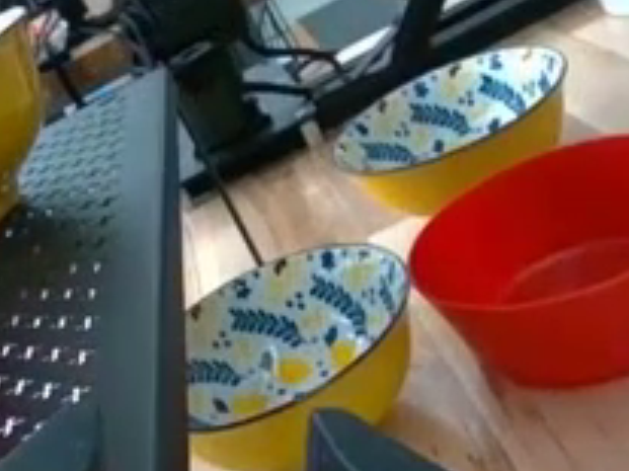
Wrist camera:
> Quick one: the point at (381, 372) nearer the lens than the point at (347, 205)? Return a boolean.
true
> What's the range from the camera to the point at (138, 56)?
about 70.5 centimeters
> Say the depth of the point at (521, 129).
about 48.2 centimeters
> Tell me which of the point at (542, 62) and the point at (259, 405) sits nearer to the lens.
the point at (259, 405)
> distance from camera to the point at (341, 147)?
about 55.9 centimeters
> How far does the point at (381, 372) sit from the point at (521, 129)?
about 16.6 centimeters
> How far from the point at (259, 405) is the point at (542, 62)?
about 23.7 centimeters
